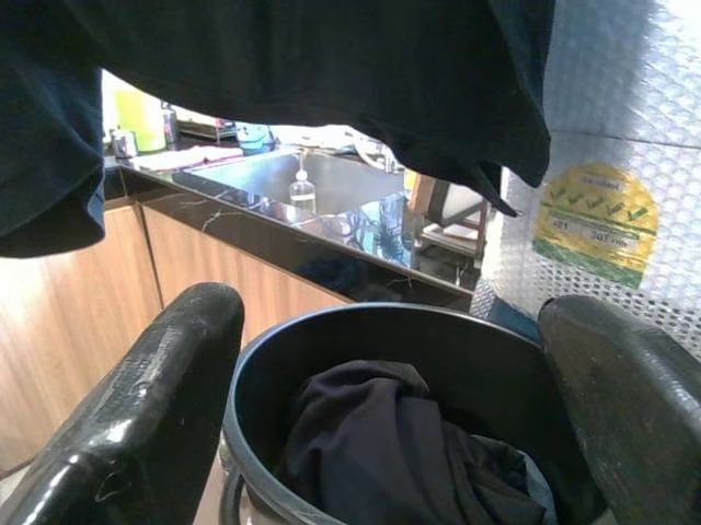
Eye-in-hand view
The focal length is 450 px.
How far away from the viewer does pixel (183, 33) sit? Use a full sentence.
The picture puts pixel (183, 33) at a depth of 10.2 in.
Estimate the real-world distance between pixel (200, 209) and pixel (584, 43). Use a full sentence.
The direct distance between pixel (200, 209) and pixel (584, 43) works out to 33.3 in.
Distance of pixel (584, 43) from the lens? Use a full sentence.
From the look of it, pixel (584, 43) is 11.2 in from the camera.
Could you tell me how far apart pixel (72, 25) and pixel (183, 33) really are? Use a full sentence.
From pixel (72, 25) to pixel (183, 33) it is 3.2 in.
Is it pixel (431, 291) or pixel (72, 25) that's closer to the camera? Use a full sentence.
Between pixel (72, 25) and pixel (431, 291), the nearer to the camera turns out to be pixel (72, 25).
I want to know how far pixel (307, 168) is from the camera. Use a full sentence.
In camera coordinates, pixel (307, 168) has a depth of 51.6 in.
